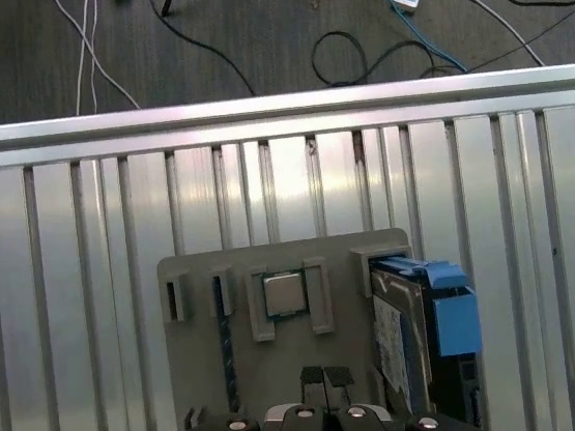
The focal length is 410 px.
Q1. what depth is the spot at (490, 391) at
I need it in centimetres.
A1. 33.8 cm

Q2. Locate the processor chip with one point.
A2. (284, 294)

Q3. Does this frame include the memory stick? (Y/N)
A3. Y

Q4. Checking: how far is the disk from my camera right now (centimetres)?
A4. 23.8 cm

